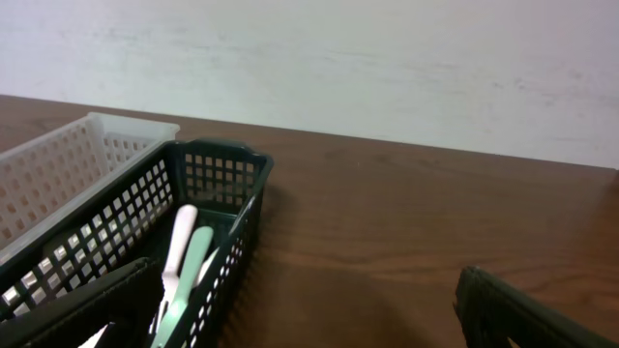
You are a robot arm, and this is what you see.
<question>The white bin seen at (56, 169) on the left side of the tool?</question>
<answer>Yes</answer>
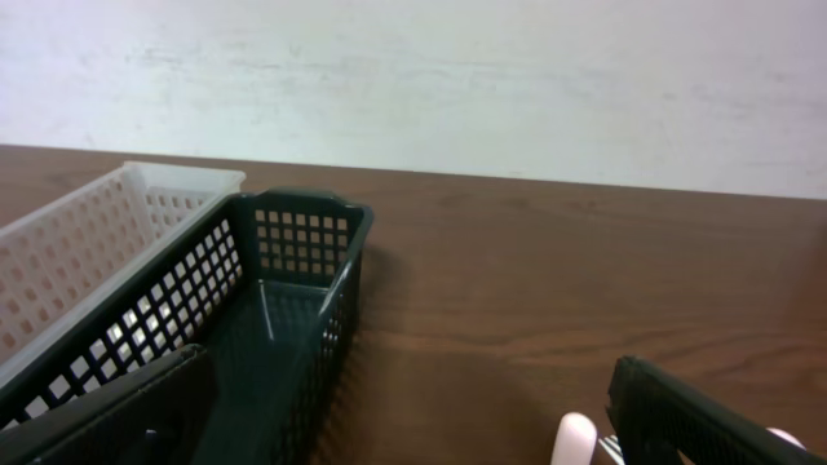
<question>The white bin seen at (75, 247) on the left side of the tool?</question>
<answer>Yes</answer>
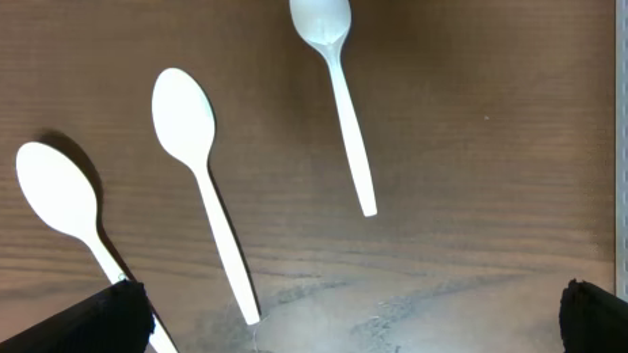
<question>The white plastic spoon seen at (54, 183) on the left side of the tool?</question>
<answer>Yes</answer>
